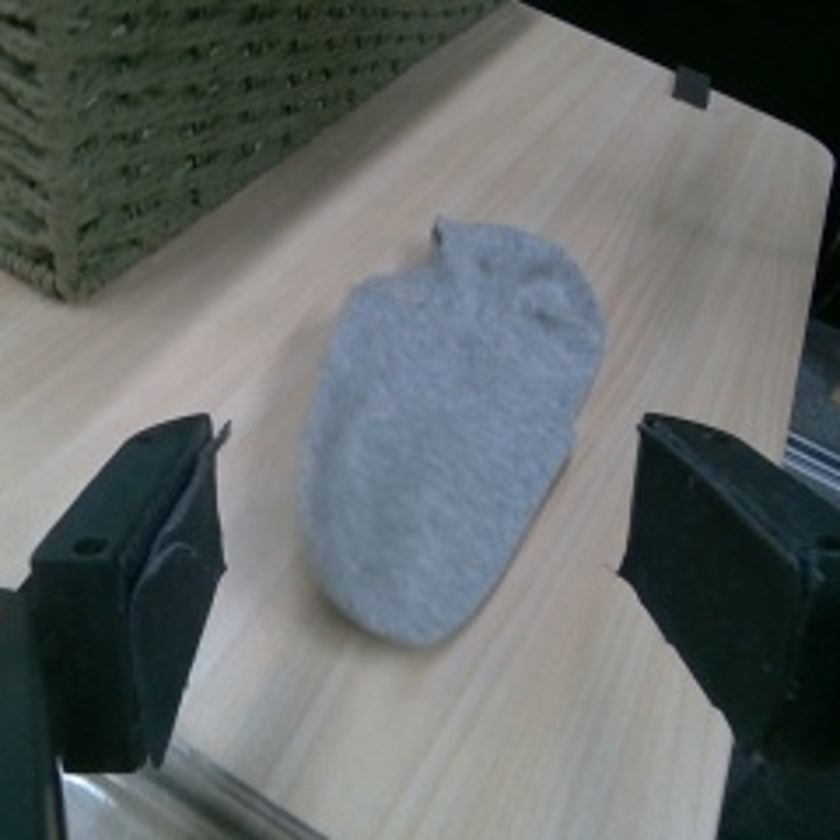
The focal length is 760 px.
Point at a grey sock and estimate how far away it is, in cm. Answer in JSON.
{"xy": [470, 341], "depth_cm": 23.6}
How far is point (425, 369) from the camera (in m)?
0.221
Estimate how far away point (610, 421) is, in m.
0.234
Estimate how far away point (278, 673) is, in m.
0.160
